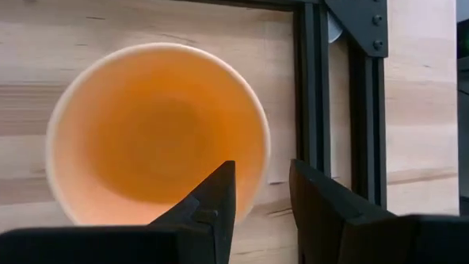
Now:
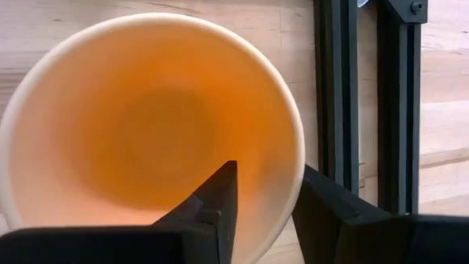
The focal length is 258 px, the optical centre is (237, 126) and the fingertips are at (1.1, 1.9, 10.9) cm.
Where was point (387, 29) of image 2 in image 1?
[356, 62]
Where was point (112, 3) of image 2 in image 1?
[127, 33]
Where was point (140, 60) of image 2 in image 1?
[148, 77]
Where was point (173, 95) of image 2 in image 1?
[171, 107]
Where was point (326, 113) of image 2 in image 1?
[302, 130]
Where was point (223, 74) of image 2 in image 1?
[212, 89]
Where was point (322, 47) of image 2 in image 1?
[300, 74]
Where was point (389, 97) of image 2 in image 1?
[358, 119]
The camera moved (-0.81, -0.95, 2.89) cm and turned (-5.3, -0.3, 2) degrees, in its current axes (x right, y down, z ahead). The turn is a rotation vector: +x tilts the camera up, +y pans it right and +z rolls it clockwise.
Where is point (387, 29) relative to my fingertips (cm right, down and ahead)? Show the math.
Same point in image 1: (356, 62)
Lens distortion: small
Corrected for the turn = (356, 62) rotated by (5.3, 0.3, -2) degrees = (358, 31)
Shift in x = 358 − 387 = -29 px
Pixels from centre = 358 − 237 = 121 px
Depth = (focal length × move right − pixels from centre × move ahead) ÷ shift = (258 × (-0.81) − 121 × 2.89) ÷ (-29) = (-208.98 − 349.69) ÷ (-29) = -558.67 ÷ (-29) = 19.3 cm
Right of the camera = (x − centre x) × depth ÷ focal length = (387 − 237) × 19.3 ÷ 258 = 11.2 cm
Down from the camera = (y − centre y) × depth ÷ focal length = (29 − 126) × 19.3 ÷ 258 = -7.3 cm
From the fingertips = (right, down, depth) − fingertips = (11.2, -7.3, 19.3) − (1.1, 1.9, 10.9) = (10.1, -9.2, 8.4) cm
Between the fingers? no
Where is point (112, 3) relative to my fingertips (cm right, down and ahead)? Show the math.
Same point in image 1: (127, 33)
Lens distortion: small
Corrected for the turn = (127, 33) rotated by (5.3, 0.3, -2) degrees = (121, 9)
Shift in x = 121 − 112 = 9 px, too small to triangulate
Estimated depth ≈ 14.8 cm
Right of the camera = (x − centre x) × depth ÷ focal length = (112 − 237) × 14.8 ÷ 258 = -7.2 cm
Down from the camera = (y − centre y) × depth ÷ focal length = (3 − 126) × 14.8 ÷ 258 = -7.1 cm
From the fingertips = (right, down, depth) − fingertips = (-7.2, -7.1, 14.8) − (1.1, 1.9, 10.9) = (-8.3, -9.0, 3.9) cm
Between the fingers? no
